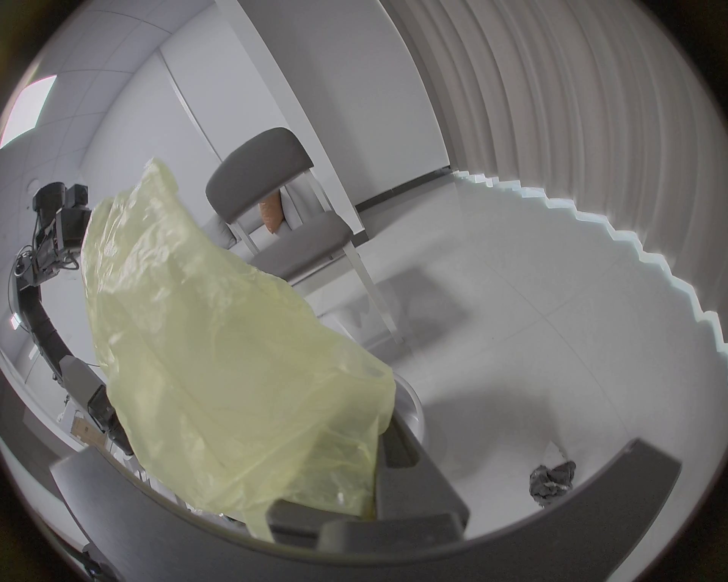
the point at (227, 149) camera depth - 53.2 inches
front-most of the point at (532, 214), the point at (258, 180) - the point at (258, 180)
depth reading for the point at (297, 263) - 16.2 inches
